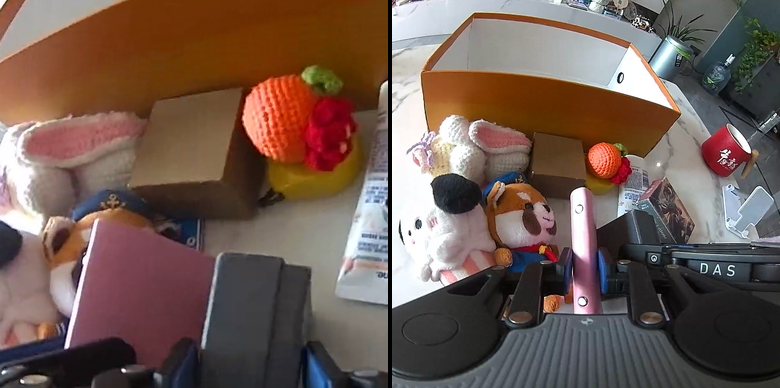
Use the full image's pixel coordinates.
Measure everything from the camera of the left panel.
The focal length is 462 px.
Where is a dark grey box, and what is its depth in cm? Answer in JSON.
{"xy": [254, 332], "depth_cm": 13.0}
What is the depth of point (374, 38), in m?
0.196
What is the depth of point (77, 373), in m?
0.144
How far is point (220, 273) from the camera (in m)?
0.138
